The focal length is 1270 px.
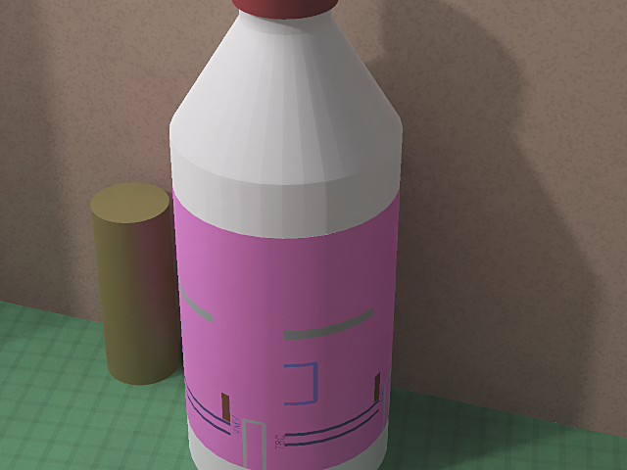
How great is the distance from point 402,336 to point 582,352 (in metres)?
0.064

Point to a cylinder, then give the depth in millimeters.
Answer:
(136, 281), 443 millimeters

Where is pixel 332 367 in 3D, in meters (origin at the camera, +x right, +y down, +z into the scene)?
(0.006, 0.040, 0.388)

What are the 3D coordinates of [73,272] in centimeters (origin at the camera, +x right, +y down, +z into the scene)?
(-9.2, 1.5, 49.1)

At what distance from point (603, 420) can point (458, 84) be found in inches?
5.27

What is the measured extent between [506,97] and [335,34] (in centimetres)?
6.5

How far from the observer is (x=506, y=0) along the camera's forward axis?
0.376 m

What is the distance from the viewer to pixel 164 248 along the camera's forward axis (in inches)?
17.45

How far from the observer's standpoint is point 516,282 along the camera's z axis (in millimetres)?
426

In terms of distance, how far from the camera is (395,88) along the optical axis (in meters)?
0.404

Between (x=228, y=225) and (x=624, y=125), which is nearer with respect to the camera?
(x=228, y=225)

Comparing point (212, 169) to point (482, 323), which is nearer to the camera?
point (212, 169)

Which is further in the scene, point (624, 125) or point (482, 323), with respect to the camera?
point (482, 323)

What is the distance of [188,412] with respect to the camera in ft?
1.397

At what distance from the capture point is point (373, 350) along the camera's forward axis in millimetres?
397

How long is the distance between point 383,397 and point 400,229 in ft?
0.187

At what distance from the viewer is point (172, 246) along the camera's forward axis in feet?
1.534

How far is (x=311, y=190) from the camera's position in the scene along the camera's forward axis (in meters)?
0.352
